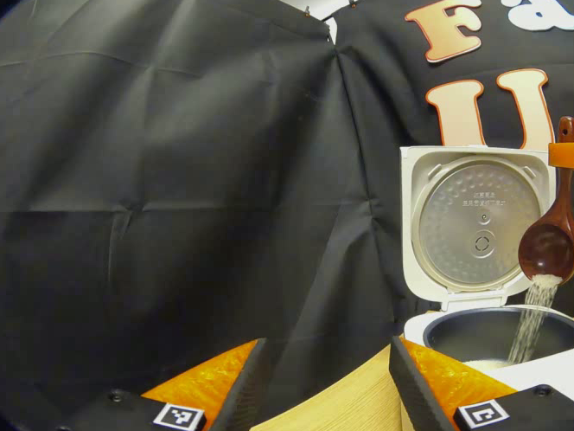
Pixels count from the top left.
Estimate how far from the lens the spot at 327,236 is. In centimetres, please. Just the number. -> 79.6
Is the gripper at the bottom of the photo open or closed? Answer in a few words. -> It is open.
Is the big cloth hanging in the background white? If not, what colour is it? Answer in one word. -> Black
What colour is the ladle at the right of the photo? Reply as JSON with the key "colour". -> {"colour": "brown"}
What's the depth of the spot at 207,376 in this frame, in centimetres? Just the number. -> 10.2
